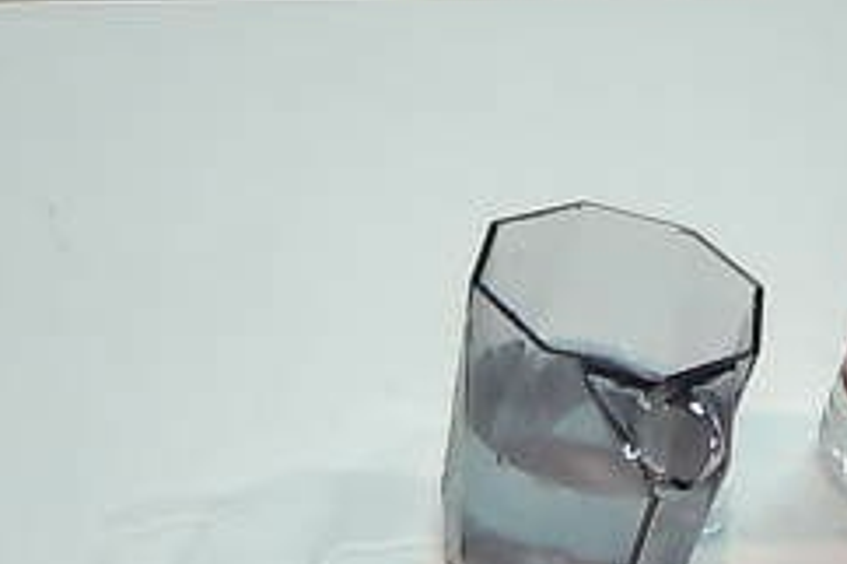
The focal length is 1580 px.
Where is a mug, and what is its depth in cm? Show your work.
Pixel: (589, 432)
Opposite edges: (455, 398), (730, 467)
Apparent size = √((730 - 455)² + (467 - 398)²) = 284 px
Actual size ≈ 7.7 cm
Depth = focal length × actual size / apparent size = 1580 × 7.7 / 284 = 42.8 cm
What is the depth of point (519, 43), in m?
0.769
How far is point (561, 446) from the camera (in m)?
0.409
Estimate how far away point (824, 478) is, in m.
0.549
